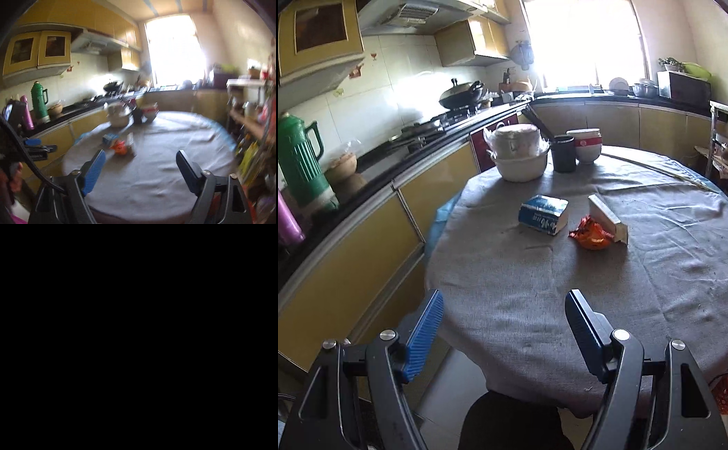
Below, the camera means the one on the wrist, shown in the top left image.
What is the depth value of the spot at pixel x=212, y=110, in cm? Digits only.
136.1
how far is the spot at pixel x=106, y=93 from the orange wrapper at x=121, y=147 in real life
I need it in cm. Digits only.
123.9
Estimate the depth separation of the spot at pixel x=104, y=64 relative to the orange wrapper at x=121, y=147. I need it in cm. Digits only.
122.8
